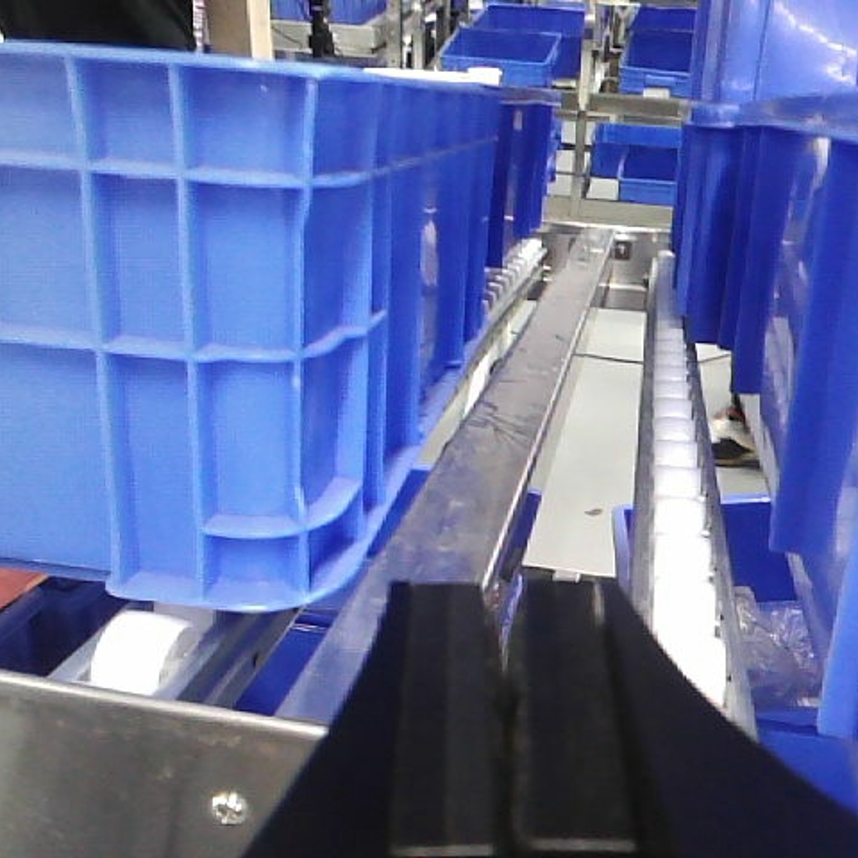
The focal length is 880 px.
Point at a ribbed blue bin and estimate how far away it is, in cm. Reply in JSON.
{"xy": [193, 306], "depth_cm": 23.8}
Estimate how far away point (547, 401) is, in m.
0.444
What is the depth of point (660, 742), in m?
0.078
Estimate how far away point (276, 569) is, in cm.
27.5
